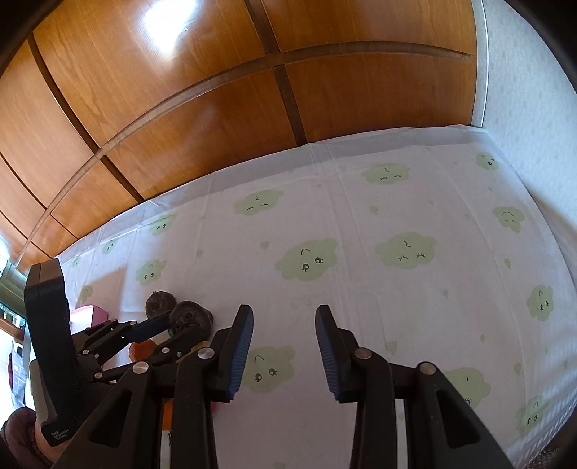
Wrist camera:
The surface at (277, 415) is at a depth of 15.5 centimeters.
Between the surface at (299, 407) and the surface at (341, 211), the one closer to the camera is the surface at (299, 407).
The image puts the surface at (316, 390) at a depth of 16.1 centimeters.
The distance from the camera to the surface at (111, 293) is 29.2 centimeters.
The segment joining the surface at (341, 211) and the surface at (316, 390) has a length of 19.3 centimeters.
